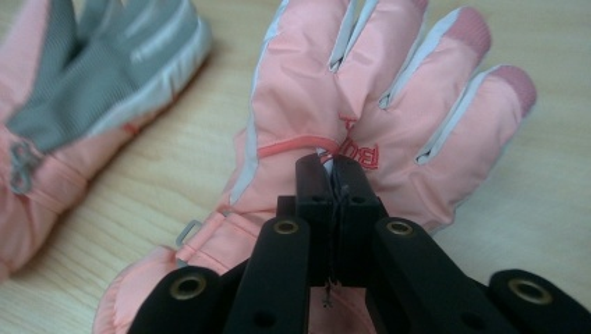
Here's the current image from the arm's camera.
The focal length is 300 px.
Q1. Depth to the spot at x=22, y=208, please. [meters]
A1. 0.148 m.

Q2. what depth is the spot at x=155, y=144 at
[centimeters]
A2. 18.8 cm.

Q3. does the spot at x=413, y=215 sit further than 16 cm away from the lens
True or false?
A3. False.

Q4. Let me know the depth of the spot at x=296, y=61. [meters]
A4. 0.111 m.

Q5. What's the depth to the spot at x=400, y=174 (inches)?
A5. 4.4 in.

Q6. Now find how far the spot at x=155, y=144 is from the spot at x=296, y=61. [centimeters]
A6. 11.9 cm.

